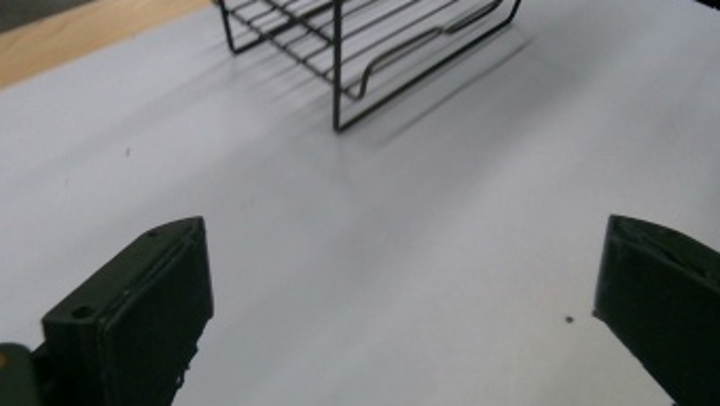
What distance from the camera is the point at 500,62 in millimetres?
342

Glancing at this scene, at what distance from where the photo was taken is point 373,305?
21.8 cm

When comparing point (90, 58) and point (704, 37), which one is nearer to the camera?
point (90, 58)

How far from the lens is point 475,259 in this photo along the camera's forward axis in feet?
0.778

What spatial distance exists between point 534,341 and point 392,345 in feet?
0.218

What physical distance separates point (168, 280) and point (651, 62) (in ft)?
1.300

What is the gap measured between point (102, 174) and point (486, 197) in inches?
8.48

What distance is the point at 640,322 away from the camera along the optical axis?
0.080 metres

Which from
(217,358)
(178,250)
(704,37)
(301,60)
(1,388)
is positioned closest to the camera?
(1,388)

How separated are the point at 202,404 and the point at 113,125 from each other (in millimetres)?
179

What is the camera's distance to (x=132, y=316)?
2.57 inches

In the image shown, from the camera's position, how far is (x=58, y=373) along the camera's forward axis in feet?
0.199

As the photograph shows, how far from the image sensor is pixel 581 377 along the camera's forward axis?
0.667 ft

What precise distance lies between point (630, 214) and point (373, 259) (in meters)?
0.151

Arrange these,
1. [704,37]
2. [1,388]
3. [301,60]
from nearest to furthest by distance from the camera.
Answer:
[1,388]
[301,60]
[704,37]

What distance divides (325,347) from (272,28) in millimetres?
248

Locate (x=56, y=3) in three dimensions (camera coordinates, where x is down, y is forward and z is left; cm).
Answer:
(-61.0, 139.0, 92.6)

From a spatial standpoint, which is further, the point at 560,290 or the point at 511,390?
the point at 560,290

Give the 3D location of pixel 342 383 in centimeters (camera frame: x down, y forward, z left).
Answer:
(7.7, 19.4, 0.8)

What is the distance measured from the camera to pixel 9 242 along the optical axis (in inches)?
8.83

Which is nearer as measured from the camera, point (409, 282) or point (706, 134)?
point (409, 282)

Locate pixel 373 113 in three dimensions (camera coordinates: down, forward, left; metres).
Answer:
(-0.058, 0.299, -0.009)

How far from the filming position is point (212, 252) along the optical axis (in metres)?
0.229
